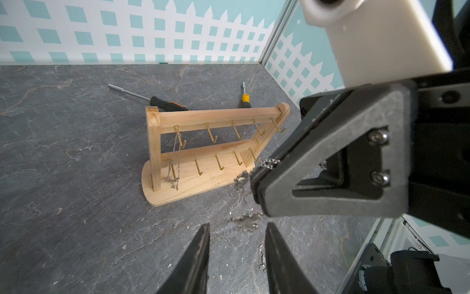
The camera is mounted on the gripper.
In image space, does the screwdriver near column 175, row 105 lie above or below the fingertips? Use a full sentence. The screwdriver near column 175, row 105 appears above the fingertips in the photo.
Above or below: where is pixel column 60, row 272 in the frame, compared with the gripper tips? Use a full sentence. Pixel column 60, row 272 appears below the gripper tips in the frame.
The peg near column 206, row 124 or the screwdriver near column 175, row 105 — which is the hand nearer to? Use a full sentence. In the comparison of the peg near column 206, row 124 and the screwdriver near column 175, row 105, the gripper's nearest is the peg.
